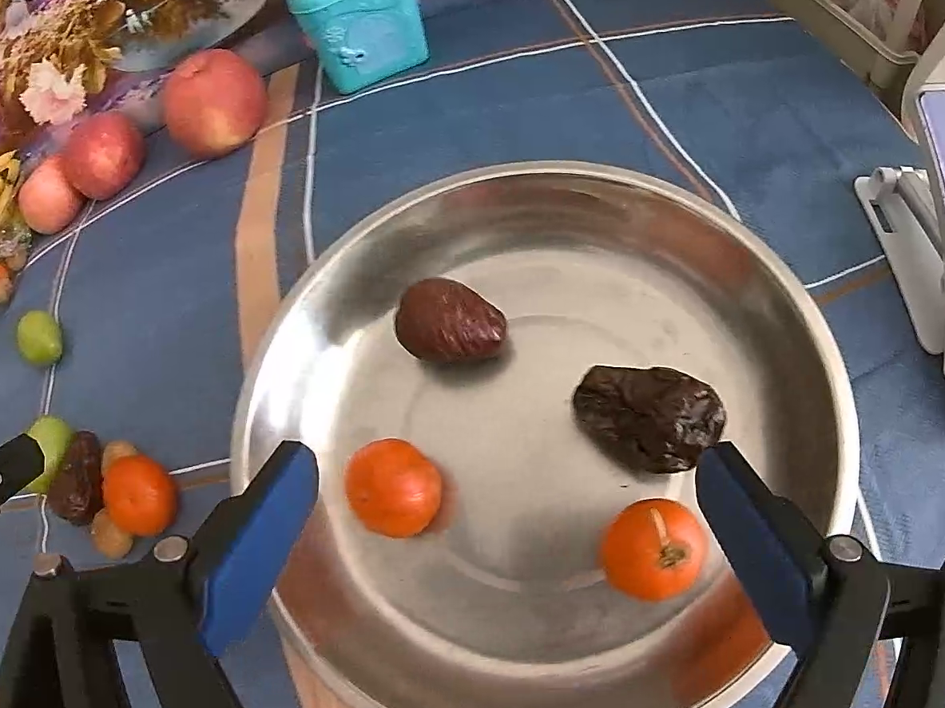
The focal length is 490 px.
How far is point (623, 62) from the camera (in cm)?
28.7
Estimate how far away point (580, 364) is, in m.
0.20
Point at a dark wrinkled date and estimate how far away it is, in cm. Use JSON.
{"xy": [650, 417], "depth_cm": 15.8}
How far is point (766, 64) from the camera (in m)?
0.28
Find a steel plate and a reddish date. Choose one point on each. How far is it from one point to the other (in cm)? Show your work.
Steel plate: at (666, 208), depth: about 19.7 cm
Reddish date: at (450, 319), depth: about 18.8 cm
Gap across the image: about 10.1 cm
Depth gap = 19.7 - 18.8 = 0.9 cm
Distance = sqrt(gap across the image^2 + depth gap^2) = sqrt(10.1^2 + 0.9^2) = 10.1 cm
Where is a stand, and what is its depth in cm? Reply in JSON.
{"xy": [911, 273], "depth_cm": 19.2}
